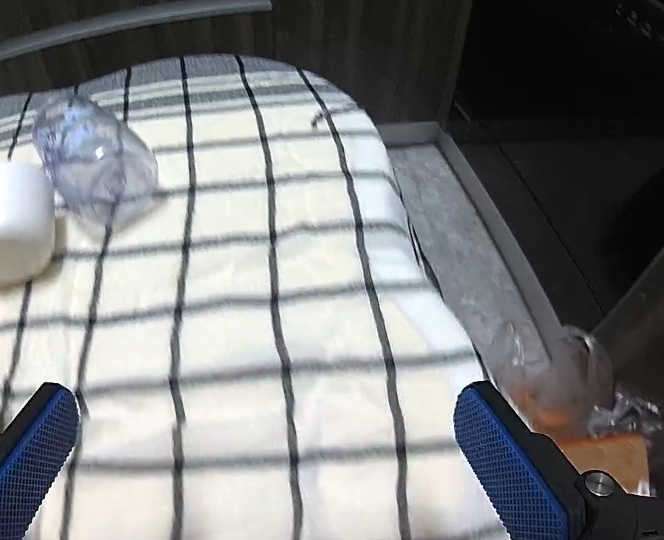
From this vantage point, how far off is the crumpled plastic bag at pixel (577, 399)? A rough figure will do. Say it as you would aloud. Answer: fifty-eight centimetres
Based on this photo, what's the distance between the crumpled plastic bag at pixel (577, 399) and pixel (328, 141)? A rough figure will do. Say it as you would aloud. Answer: fifty-one centimetres
Next: pixel (14, 382) or pixel (320, 38), which is closer to the camera? Answer: pixel (14, 382)
Is it pixel (328, 141) or pixel (293, 71) that's farther from the camera? Answer: pixel (293, 71)
which one is more distant pixel (427, 326) or pixel (180, 166) Answer: pixel (180, 166)
